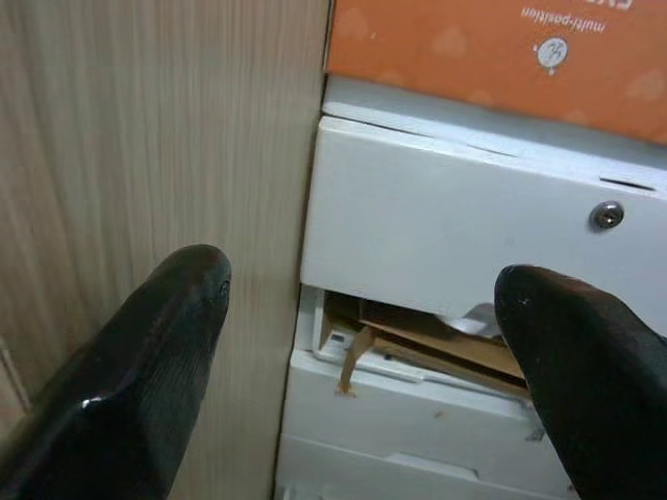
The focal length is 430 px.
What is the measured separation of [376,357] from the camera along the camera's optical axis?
18.96 inches

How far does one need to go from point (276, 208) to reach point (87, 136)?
19.6 centimetres

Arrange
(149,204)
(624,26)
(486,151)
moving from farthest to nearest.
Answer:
(486,151) > (624,26) > (149,204)

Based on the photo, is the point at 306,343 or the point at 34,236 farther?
the point at 306,343

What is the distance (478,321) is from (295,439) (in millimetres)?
310

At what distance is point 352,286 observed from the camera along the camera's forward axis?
1.259ft

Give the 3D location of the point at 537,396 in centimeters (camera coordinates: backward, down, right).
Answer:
(-8.5, 2.9, 4.0)

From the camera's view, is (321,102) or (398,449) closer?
(321,102)

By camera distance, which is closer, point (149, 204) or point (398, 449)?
point (149, 204)

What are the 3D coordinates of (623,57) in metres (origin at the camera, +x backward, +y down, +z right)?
(-0.259, -0.115, 0.172)

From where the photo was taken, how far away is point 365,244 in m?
0.356

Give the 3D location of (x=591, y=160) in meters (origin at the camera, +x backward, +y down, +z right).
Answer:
(-0.308, -0.063, 0.181)

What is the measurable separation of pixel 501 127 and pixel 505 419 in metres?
0.331

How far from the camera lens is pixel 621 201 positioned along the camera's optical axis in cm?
30.2

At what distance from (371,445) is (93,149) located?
0.540 metres

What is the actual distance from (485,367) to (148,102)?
17.74 inches

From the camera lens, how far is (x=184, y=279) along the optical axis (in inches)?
3.03

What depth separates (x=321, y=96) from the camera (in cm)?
31.3

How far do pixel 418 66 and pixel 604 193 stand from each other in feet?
0.518

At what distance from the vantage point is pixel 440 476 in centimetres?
56.5

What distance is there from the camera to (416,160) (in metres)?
0.308

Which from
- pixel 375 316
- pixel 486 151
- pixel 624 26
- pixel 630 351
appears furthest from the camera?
pixel 375 316

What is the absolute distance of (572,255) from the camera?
0.331 m
